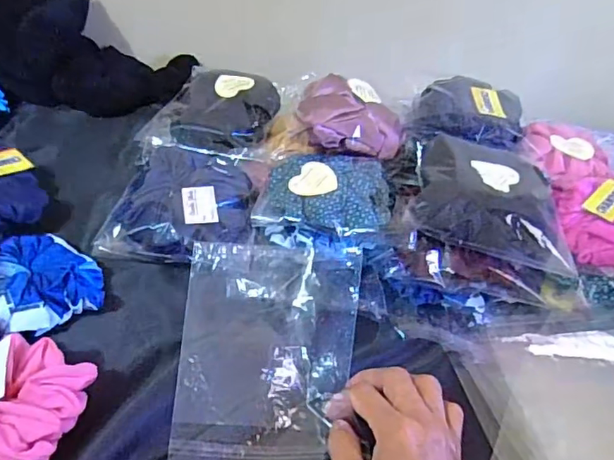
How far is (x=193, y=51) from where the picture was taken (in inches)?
35.54

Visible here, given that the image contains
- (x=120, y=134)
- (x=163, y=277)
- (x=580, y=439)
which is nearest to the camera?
(x=580, y=439)

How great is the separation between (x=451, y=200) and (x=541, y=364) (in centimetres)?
16.0

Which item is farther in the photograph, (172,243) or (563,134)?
(563,134)

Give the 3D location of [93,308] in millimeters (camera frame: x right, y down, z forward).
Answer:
(-186, 68, 438)

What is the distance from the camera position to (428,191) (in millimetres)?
467

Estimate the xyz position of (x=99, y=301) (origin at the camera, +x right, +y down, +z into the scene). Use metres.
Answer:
(-0.181, 0.062, 0.440)

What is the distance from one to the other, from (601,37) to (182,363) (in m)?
0.66

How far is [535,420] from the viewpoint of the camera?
43.5 cm

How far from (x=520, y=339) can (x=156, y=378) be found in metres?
0.31

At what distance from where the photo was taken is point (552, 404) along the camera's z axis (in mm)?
447

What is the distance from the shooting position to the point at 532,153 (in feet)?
1.85

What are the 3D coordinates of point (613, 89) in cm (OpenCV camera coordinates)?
(41.3, -19.3, 74.2)

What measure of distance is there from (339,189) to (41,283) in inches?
10.82

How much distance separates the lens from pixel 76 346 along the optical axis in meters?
0.42

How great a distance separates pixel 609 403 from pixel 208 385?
327 mm

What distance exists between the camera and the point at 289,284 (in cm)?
44.4

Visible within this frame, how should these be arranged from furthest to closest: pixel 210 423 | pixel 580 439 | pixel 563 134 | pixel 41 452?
pixel 563 134 > pixel 580 439 > pixel 210 423 > pixel 41 452

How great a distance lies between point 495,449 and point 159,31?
0.80 meters

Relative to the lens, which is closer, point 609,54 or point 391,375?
point 391,375

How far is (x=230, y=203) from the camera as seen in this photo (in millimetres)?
485

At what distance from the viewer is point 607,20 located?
68.5cm
